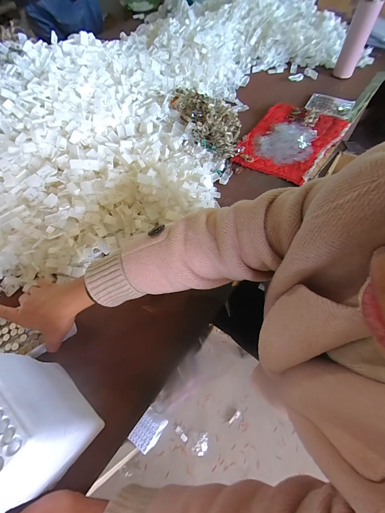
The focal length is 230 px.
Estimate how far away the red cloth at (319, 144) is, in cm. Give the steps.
Endpoints: (232, 162), (348, 122)
Real size ≈ 34.2 cm
Size in the image = √((348 − 232)² + (162 − 122)²) = 123 px
Depth = focal length × real size / size in the image = 230 × 34.2 / 123 = 64.0 cm
